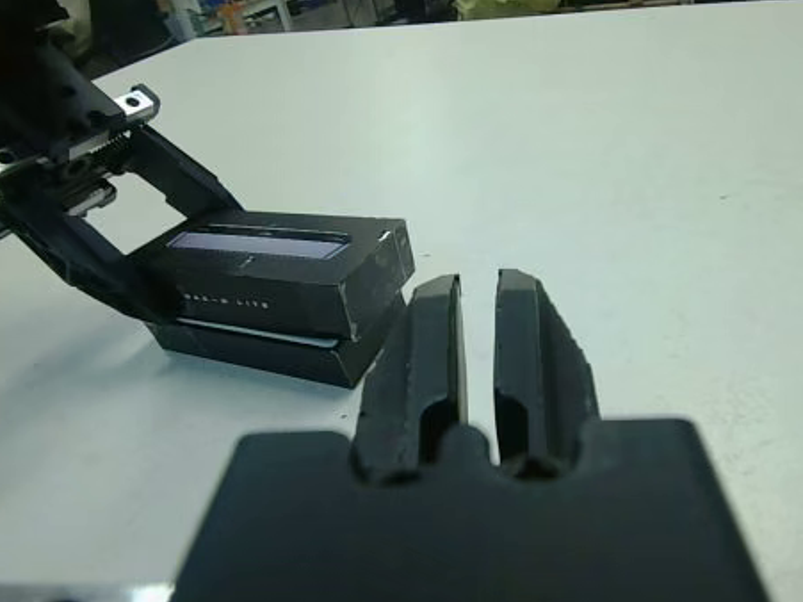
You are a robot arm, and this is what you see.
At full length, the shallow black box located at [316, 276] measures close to 4.3 inches.
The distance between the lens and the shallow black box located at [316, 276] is 7.6 inches.
